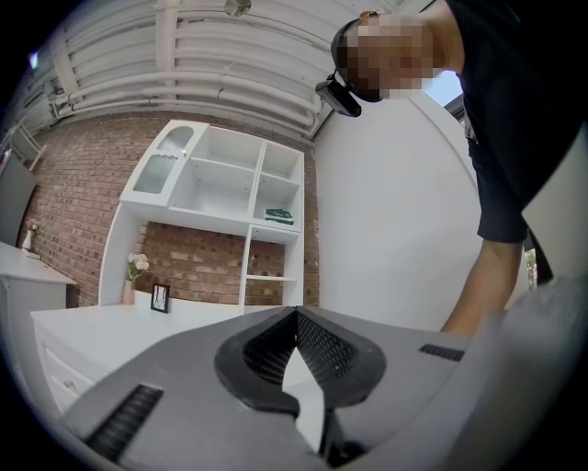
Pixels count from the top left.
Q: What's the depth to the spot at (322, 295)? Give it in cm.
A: 103 cm
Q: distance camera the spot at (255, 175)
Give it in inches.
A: 30 in
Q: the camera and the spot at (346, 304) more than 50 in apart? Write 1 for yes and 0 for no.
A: 0
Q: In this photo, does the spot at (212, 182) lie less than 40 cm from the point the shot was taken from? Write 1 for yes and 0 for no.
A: 0
